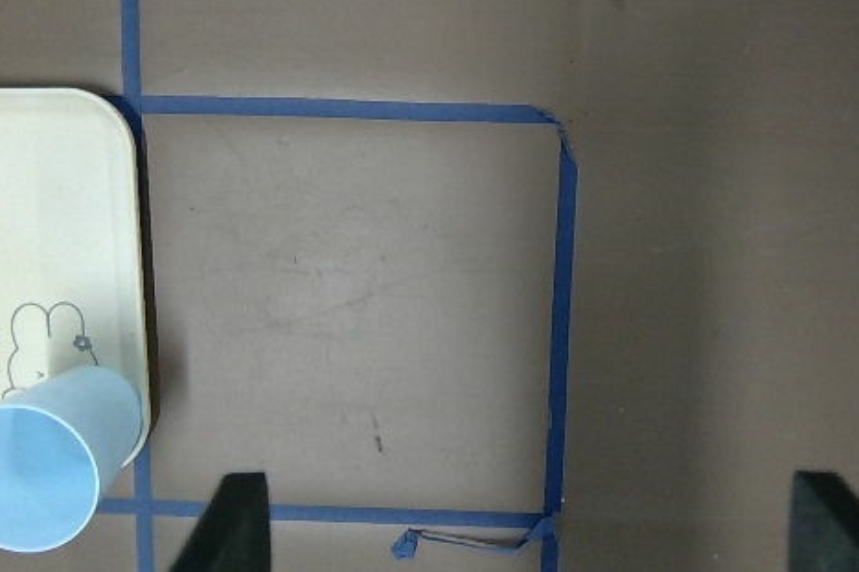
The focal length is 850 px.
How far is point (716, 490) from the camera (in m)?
0.493
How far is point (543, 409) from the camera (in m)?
0.487
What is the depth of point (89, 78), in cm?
46.1
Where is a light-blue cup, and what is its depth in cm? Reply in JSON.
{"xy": [32, 464], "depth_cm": 46.2}
